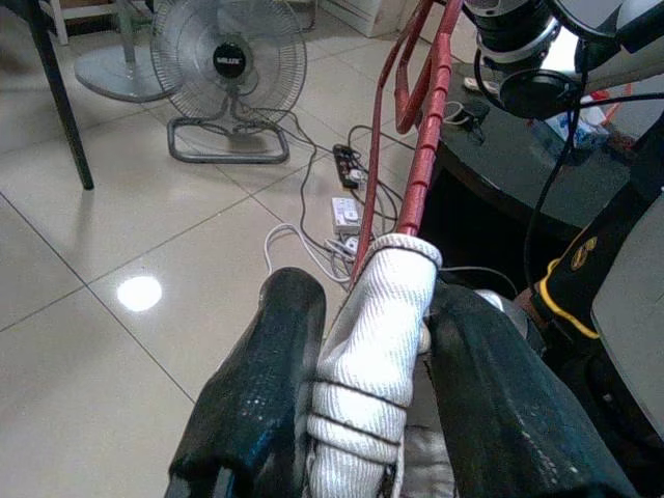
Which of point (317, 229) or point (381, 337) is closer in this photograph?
point (381, 337)

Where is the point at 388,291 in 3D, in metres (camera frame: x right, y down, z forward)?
(0.012, 0.009, 0.092)

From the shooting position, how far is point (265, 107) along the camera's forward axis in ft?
4.335

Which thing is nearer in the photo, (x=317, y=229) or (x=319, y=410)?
(x=319, y=410)

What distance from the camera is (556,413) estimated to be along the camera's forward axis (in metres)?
0.062

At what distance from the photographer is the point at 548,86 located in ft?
1.294

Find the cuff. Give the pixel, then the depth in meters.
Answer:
(379, 353), 0.082 meters

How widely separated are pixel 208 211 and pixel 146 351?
1.419 ft

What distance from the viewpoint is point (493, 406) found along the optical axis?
2.58 inches

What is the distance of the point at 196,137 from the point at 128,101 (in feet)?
0.842

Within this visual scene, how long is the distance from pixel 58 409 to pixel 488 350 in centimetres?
105.1

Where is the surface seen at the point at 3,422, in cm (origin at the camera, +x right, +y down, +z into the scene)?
(-66.5, 34.7, 83.6)

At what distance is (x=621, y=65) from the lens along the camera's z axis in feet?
1.198

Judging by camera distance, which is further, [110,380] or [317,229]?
[317,229]

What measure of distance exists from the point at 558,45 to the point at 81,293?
3.472 ft

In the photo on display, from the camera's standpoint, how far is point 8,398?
2.822ft

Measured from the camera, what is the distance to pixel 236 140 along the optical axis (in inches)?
56.97

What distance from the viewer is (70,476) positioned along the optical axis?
2.671ft
